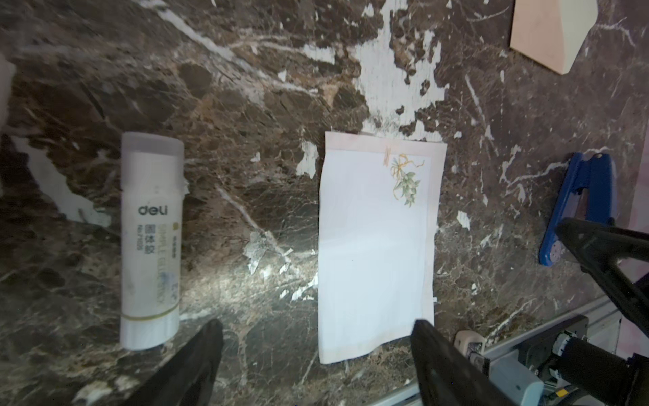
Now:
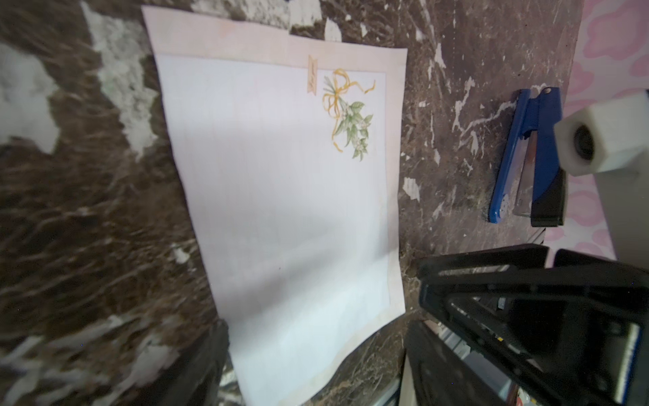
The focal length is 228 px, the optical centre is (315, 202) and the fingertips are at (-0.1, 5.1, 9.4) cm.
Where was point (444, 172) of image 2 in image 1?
[491, 212]
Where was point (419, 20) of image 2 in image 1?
[474, 113]
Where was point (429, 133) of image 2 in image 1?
[479, 182]
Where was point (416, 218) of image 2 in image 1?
[466, 242]
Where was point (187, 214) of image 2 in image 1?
[318, 219]
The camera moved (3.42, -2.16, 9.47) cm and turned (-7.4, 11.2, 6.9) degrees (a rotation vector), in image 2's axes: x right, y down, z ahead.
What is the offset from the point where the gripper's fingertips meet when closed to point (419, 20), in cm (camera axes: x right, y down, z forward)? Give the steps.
In image 1: (474, 113)
Lens distortion: small
Corrected for the turn = (474, 113) rotated by (7.4, -11.2, -6.9) degrees = (410, 73)
Shift in y = 73 - 20 = 53 px
Pixels from centre = 73 - 202 = -129 px
Depth = (focal length * move down - pixels from centre * move ahead) / shift = (228 * (-2.16) - (-129) * 9.47) / 53 = (-492.48 - (-1221.63)) / 53 = 729.15 / 53 = 13.8 cm
Right of the camera: about 6.3 cm
Down from the camera: about -10.4 cm
Offset = (right, down, depth) - fingertips = (6.3, -10.4, 13.8) - (-0.1, 5.1, 9.4) = (6.4, -15.5, 4.4) cm
If I closed now, would that point be between the fingertips? no
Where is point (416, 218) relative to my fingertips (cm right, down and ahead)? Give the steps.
In image 1: (466, 242)
Lens distortion: small, but non-square pixels can throw off triangulation
Depth by eye: about 17.7 cm
Right of the camera: about 7.9 cm
Down from the camera: about 1.1 cm
Offset = (right, down, depth) - fingertips = (7.9, 1.1, 17.7) - (-0.1, 5.1, 9.4) = (8.0, -4.0, 8.3) cm
If I closed now, would that point be between the fingertips? no
